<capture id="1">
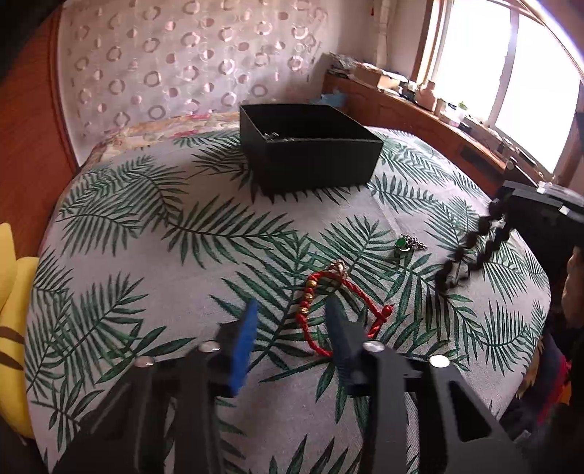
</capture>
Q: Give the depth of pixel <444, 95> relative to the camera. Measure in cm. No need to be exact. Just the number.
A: 108
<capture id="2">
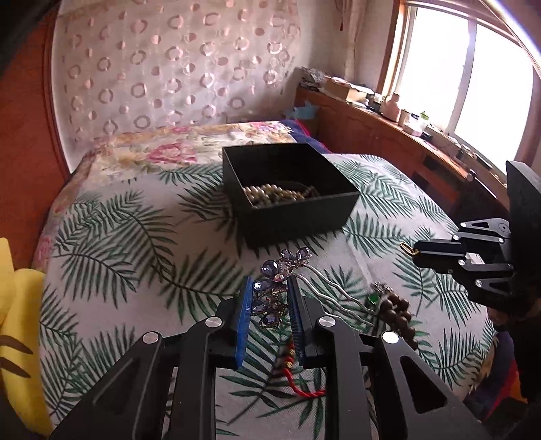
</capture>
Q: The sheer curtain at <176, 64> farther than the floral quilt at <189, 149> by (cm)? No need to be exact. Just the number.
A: 27
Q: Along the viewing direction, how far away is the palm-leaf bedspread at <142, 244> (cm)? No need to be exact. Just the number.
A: 20
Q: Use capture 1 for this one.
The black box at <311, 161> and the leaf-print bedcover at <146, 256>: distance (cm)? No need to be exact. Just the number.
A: 16
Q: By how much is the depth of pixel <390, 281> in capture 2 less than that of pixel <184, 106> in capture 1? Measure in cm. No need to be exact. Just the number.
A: 131
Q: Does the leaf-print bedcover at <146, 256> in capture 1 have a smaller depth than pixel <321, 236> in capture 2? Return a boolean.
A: true
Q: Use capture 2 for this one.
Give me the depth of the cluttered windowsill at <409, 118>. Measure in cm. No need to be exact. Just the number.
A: 116
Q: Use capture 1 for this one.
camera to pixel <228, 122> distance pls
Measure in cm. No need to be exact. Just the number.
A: 106
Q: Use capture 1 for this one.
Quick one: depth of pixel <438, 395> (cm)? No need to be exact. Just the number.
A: 5
